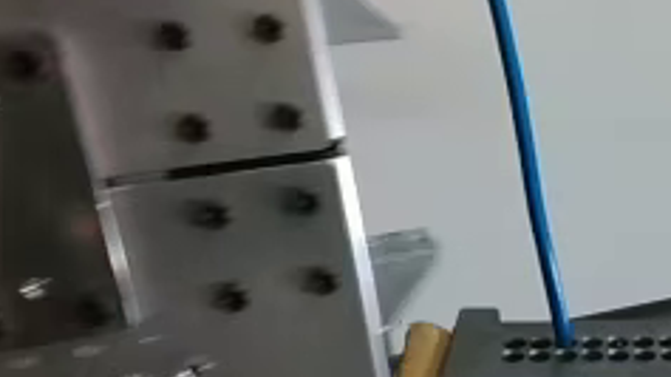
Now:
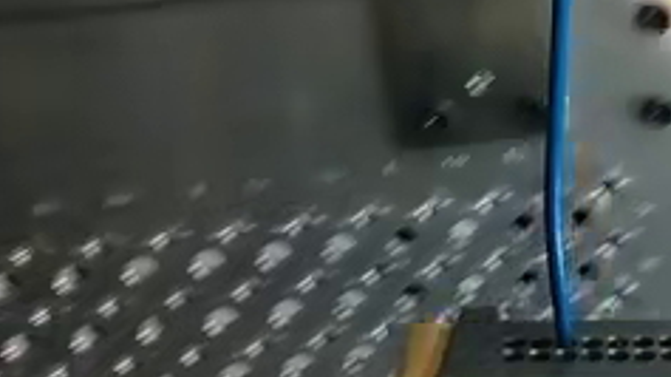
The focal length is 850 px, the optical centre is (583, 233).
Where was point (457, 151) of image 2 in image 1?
[23, 353]
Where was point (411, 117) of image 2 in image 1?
out of view
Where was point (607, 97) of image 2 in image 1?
[177, 290]
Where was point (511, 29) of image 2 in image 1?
[62, 239]
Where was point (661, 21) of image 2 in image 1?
[222, 217]
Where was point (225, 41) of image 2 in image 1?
out of view
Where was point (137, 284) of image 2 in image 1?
out of view
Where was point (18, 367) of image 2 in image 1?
out of view
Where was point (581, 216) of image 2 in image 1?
out of view
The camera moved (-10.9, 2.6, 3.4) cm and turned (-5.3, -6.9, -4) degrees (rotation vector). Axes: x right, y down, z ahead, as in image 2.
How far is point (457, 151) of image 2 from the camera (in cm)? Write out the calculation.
In image 1: (23, 353)
Lens distortion: small
Corrected for the turn = (23, 353) rotated by (5.3, 6.9, 4) degrees = (159, 235)
Parallax in x = 159 - 457 = -298 px
Pixels from centre = 159 - 583 = -424 px
Depth = (focal length · move right - pixels from centre · move ahead) / parallax = (850 · (-10.9) - (-424) · 3.4) / (-298) = (-9265 - (-1441.6)) / (-298) = -7823.4 / (-298) = 26.3 cm
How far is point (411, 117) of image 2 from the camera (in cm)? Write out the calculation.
In image 1: out of view, so can't triangulate
Depth by eye ≈ 26.0 cm
